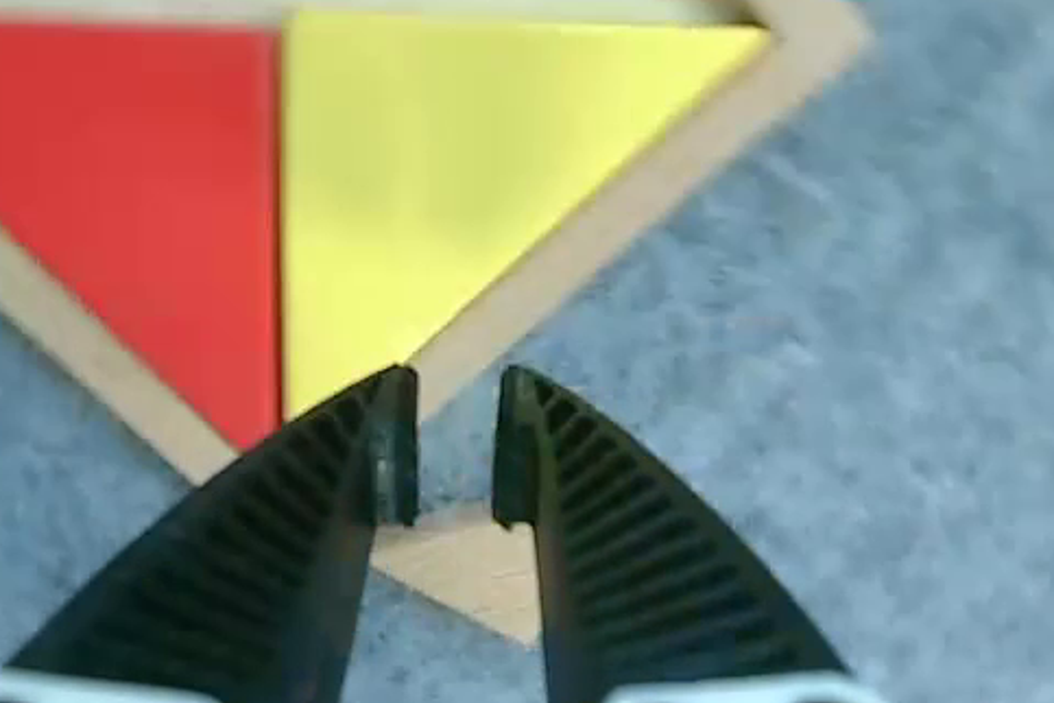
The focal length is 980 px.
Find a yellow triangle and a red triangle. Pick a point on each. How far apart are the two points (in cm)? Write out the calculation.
Yellow triangle: pixel (444, 140), depth ≈ 14.4 cm
Red triangle: pixel (118, 145), depth ≈ 14.4 cm
Offset across the image ≈ 4.7 cm
Depth offset = 14.4 - 14.4 = 0.0 cm
Straight-line distance = sqrt(offset across the image^2 + depth offset^2) = sqrt(4.7^2 + 0.0^2) = 4.7 cm
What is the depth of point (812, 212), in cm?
15.6
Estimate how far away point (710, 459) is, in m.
0.17
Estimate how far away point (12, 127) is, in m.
0.14
